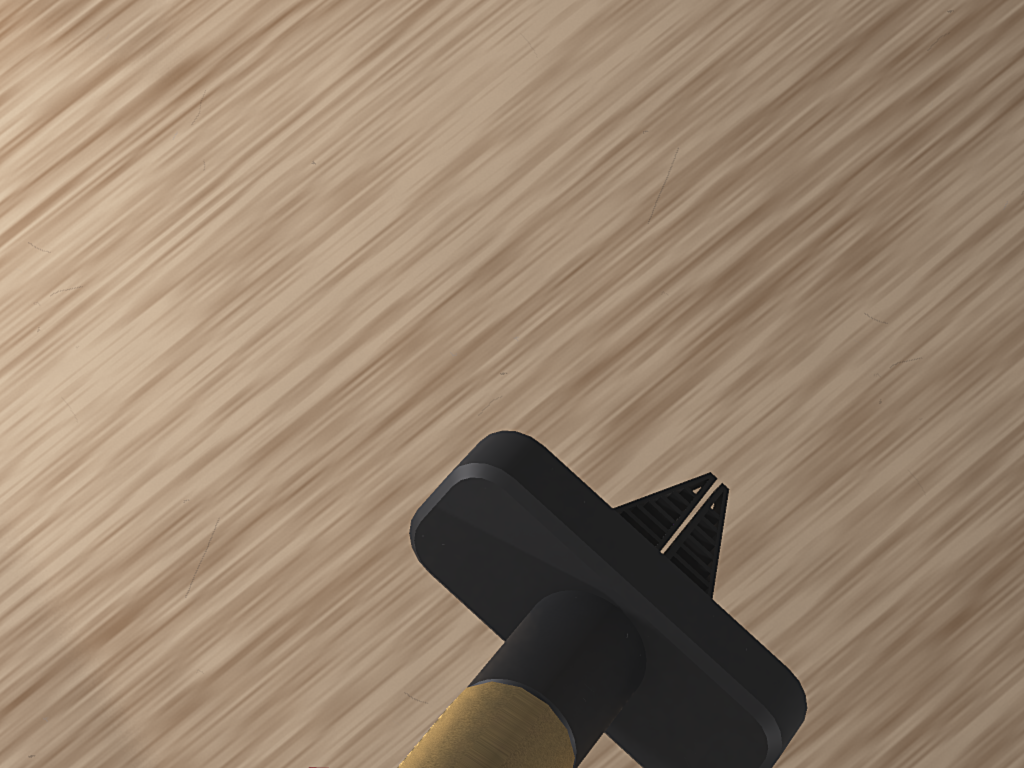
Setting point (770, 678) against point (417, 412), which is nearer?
point (770, 678)

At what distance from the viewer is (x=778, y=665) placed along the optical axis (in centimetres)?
109.3

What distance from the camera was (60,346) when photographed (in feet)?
4.528

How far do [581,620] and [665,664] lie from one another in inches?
1.39

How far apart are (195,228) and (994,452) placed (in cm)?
33.6

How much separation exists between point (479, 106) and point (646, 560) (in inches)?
14.28

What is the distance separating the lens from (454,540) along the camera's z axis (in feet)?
3.593

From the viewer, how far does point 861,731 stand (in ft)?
4.398

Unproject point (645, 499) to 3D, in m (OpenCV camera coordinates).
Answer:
(0.045, 0.039, 1.144)

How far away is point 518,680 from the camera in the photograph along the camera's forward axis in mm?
1034

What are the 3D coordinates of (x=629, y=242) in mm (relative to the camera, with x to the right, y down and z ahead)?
(48, -58, 1390)

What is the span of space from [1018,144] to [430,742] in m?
0.498

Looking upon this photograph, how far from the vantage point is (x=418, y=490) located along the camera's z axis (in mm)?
1365

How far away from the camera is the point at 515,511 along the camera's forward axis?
1.080 metres

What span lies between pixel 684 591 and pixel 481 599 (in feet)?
0.217

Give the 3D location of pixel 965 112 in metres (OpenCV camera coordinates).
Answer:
(0.187, -0.112, 1.403)

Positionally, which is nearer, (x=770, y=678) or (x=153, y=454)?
(x=770, y=678)

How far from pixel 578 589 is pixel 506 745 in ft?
0.292

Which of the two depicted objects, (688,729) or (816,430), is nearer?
(688,729)

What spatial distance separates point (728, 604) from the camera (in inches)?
53.27

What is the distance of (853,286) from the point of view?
138.5 cm
